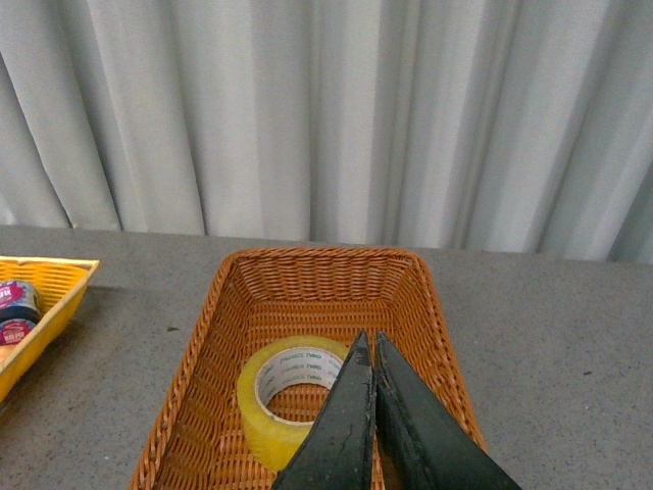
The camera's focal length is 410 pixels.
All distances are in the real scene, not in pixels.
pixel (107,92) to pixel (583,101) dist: 63cm
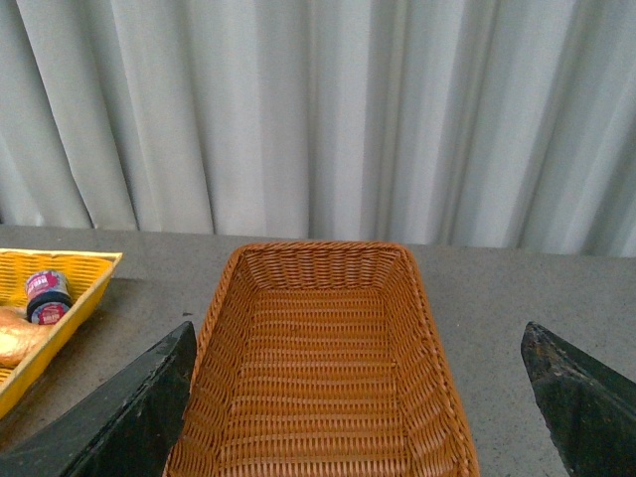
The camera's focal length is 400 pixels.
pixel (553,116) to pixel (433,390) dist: 46cm
